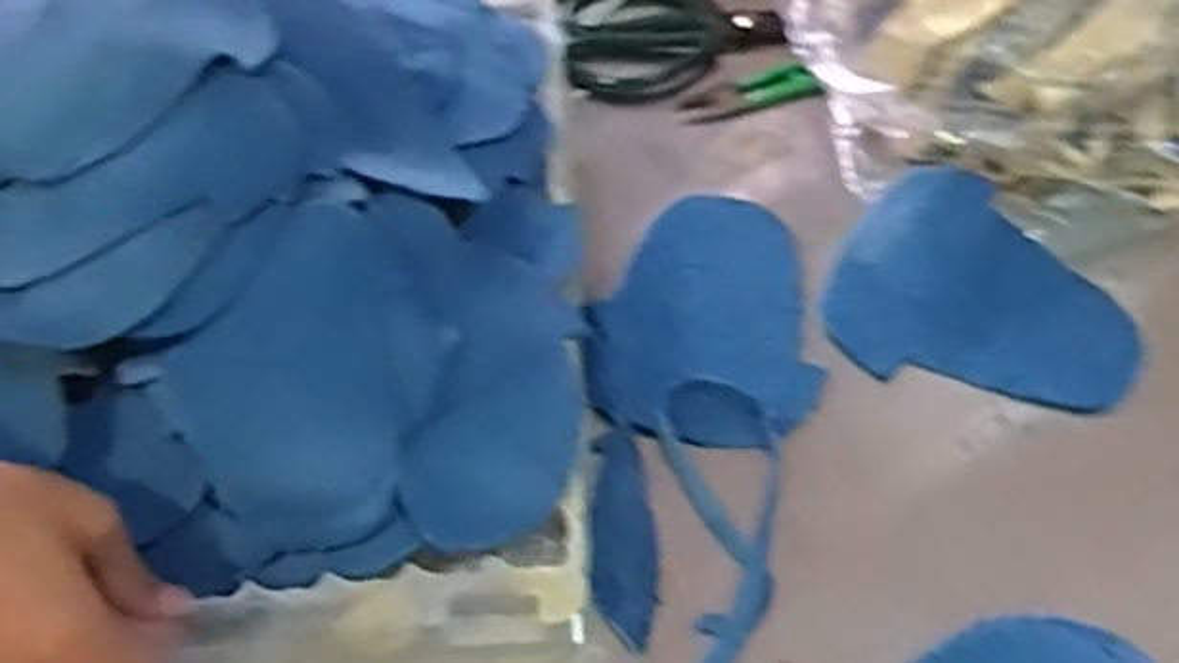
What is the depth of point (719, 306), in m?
0.566
